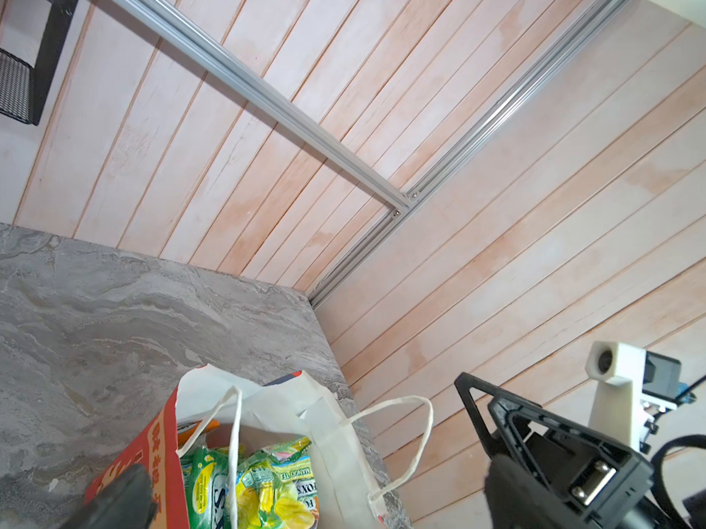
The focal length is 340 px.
Prompt: i need the depth for the spot at pixel [261, 368]
Report lengths in cm.
Response: 66.9 cm.

Prompt: Looking at this photo, what's the depth of the spot at pixel [612, 204]? Report lengths in cm.
Response: 71.5 cm.

Prompt: Let me know the depth of the spot at pixel [11, 491]. Report lengths in cm.
Response: 29.8 cm.

Prompt: For the log: distance between the spot at pixel [518, 59] and the spot at pixel [612, 204]? Report lengths in cm.
Response: 34.0 cm.

